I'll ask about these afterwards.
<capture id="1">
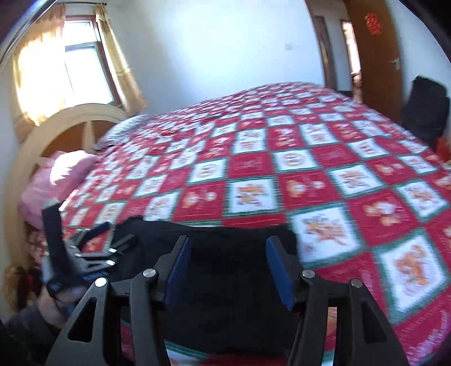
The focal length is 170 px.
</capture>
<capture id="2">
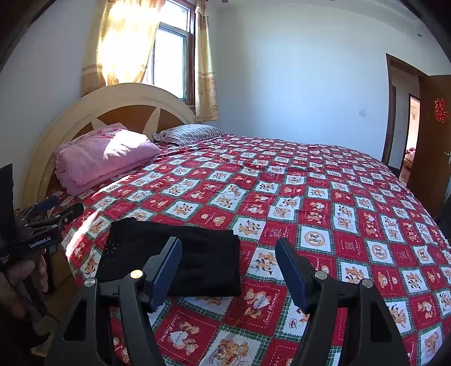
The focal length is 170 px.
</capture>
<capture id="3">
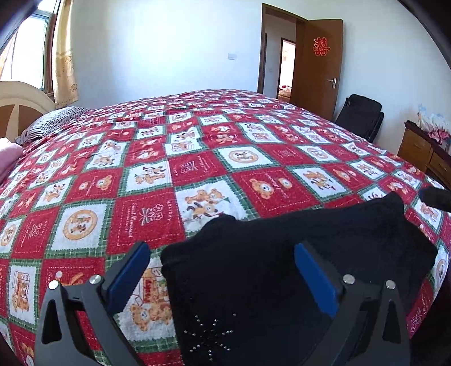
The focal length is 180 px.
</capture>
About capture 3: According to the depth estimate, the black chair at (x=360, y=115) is 1527mm from the camera.
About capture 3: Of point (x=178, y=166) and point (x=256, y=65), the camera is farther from point (x=256, y=65).
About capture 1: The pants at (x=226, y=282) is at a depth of 168mm.
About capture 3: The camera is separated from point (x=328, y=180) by 266mm.
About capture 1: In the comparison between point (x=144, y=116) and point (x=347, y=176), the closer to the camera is point (x=347, y=176).
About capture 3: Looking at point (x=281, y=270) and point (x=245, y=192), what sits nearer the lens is point (x=281, y=270).
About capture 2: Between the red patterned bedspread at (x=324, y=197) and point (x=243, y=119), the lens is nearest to the red patterned bedspread at (x=324, y=197).
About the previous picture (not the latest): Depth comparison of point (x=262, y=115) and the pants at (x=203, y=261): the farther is point (x=262, y=115).
